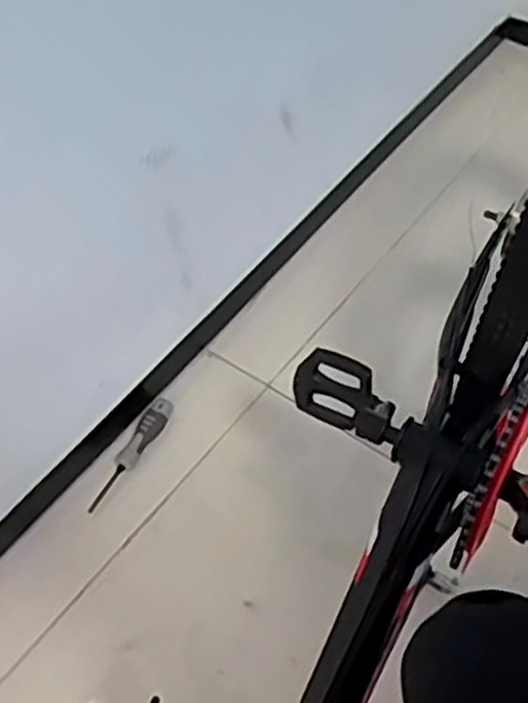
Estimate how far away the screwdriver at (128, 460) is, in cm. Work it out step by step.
Edges: (168, 399), (91, 513)
True size across the line of sight ≈ 19.5 cm
Apparent size = √((168 - 91)² + (513 - 399)²) = 138 px
Focal length ≈ 810 px
Depth = focal length × true size / apparent size = 810 × 19.5 / 138 = 114.5 cm
